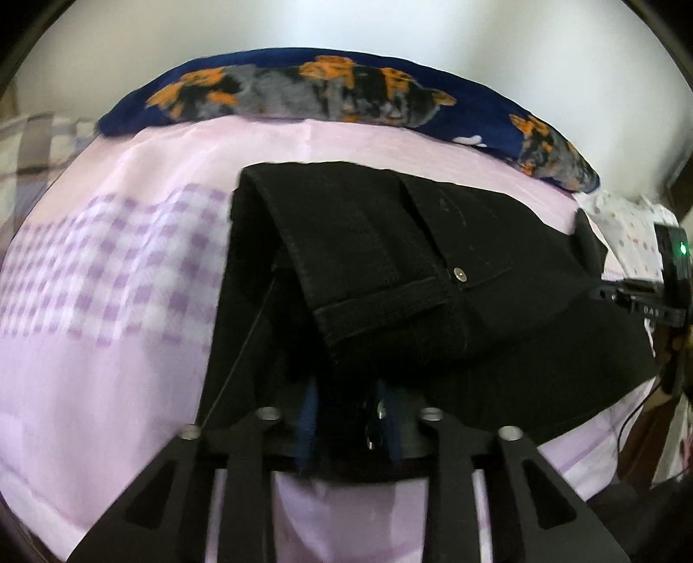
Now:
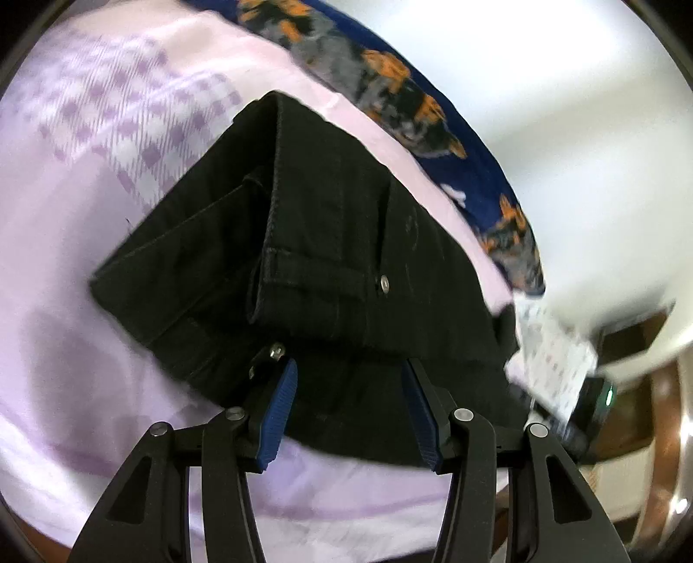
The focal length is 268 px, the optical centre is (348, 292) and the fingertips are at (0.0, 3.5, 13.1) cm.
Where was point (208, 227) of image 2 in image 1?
[267, 340]
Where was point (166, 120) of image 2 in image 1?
[171, 263]
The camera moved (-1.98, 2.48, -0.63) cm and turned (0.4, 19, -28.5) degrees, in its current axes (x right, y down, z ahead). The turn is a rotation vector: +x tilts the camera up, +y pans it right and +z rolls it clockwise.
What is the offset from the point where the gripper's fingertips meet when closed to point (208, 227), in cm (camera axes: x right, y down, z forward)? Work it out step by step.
Same point in image 1: (267, 340)
Lens distortion: too large to triangulate
Depth ≈ 11.8 cm
Right of the camera ≈ -7.0 cm
Down from the camera ≈ -3.3 cm
From the fingertips = (right, down, depth) - fingertips = (-7.0, -3.3, 11.8) - (0.0, 3.5, 13.1) = (-7.0, -6.8, -1.3) cm
Is that point where the fingertips would close? no
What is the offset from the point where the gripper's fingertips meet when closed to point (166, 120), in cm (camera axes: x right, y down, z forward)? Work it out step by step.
Same point in image 1: (171, 263)
Lens distortion: too large to triangulate
Depth ≈ 11.4 cm
Right of the camera ≈ -11.7 cm
Down from the camera ≈ -11.0 cm
From the fingertips = (right, down, depth) - fingertips = (-11.7, -11.0, 11.4) - (0.0, 3.5, 13.1) = (-11.7, -14.5, -1.7) cm
Is that point where the fingertips would close? no
